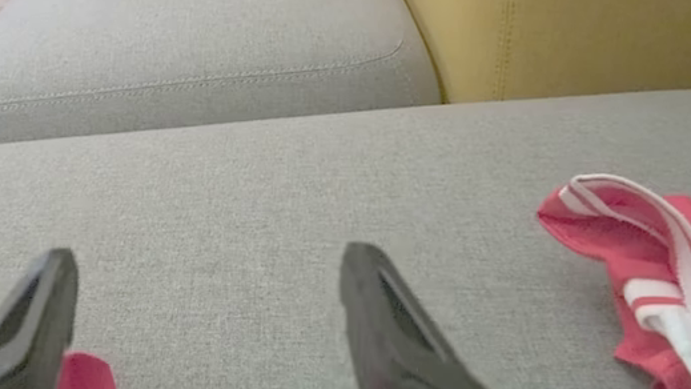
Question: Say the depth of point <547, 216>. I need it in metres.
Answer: 0.297

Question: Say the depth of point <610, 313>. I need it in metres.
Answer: 0.294

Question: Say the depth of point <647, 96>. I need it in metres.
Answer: 0.501

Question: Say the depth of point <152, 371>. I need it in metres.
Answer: 0.263

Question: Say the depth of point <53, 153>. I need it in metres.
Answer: 0.448

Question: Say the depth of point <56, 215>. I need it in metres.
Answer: 0.361

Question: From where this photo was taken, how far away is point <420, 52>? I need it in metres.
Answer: 0.696

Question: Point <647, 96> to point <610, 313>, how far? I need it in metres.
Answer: 0.255

